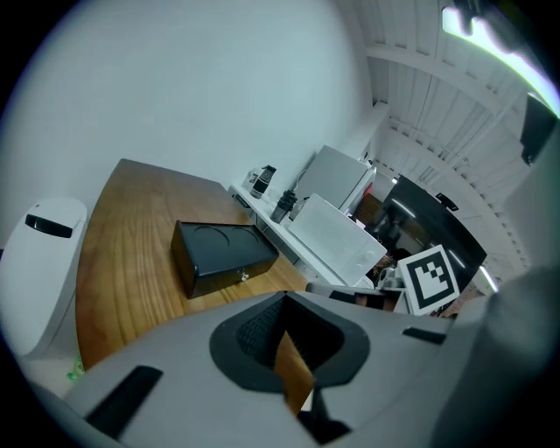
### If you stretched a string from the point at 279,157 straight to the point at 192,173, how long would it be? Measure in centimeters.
67.9 centimeters

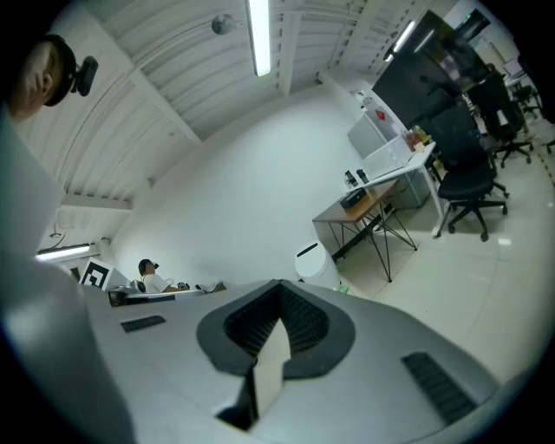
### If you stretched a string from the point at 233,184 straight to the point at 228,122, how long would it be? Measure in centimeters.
108.1 centimeters

